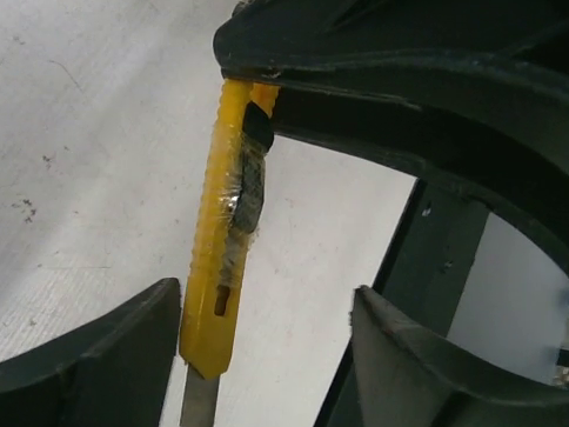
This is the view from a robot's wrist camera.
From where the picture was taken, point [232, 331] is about 131 mm away.
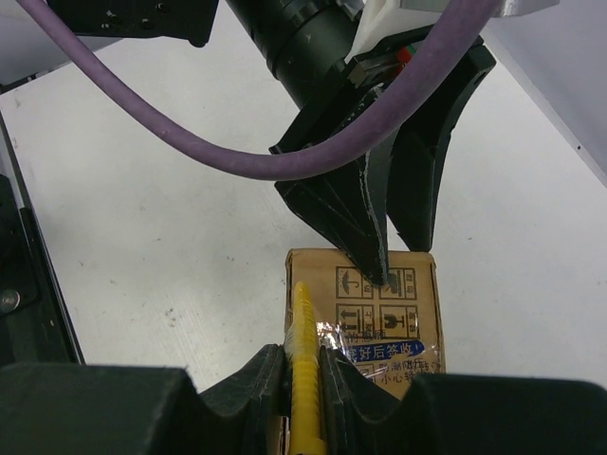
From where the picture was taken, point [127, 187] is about 493 mm away.
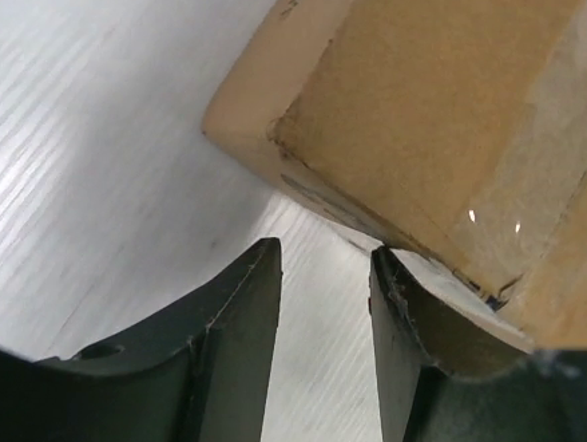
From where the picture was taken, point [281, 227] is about 203 mm away.
